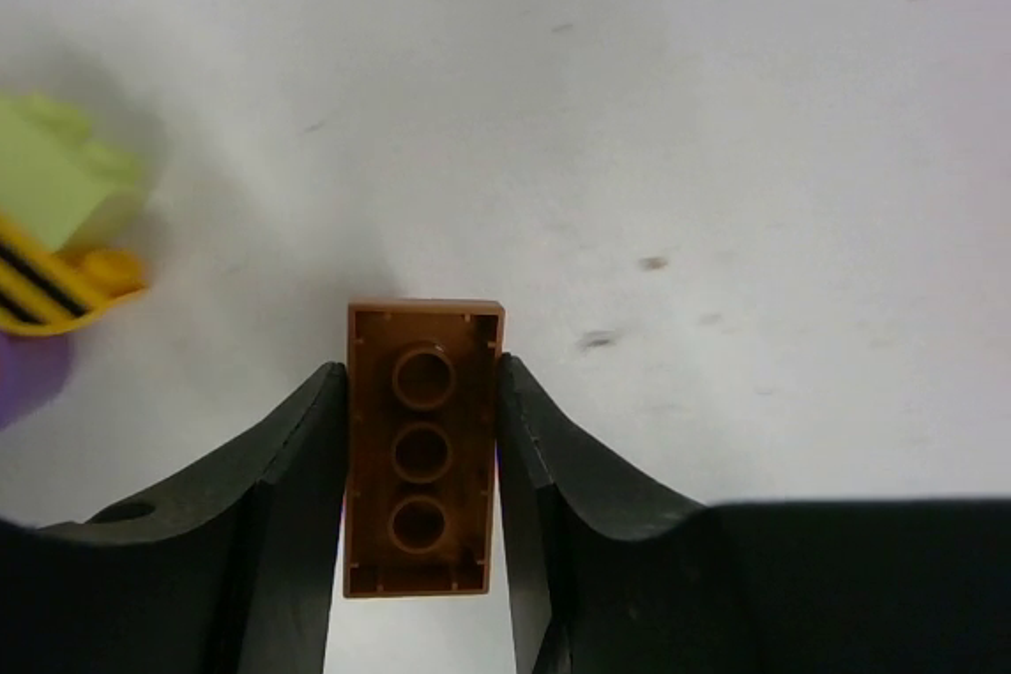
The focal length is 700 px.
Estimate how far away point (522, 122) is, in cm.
18.9
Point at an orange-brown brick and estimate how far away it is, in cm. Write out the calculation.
Pixel: (419, 354)
Edge pixels: (421, 592), (426, 301)
Size in pixels = √((426 - 421)² + (592 - 301)²) = 291 px
Physical size ≈ 6.3 cm
Distance = focal length × physical size / size in pixels = 700 × 6.3 / 291 = 15.2 cm
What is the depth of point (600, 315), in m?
0.198
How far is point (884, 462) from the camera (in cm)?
21.6
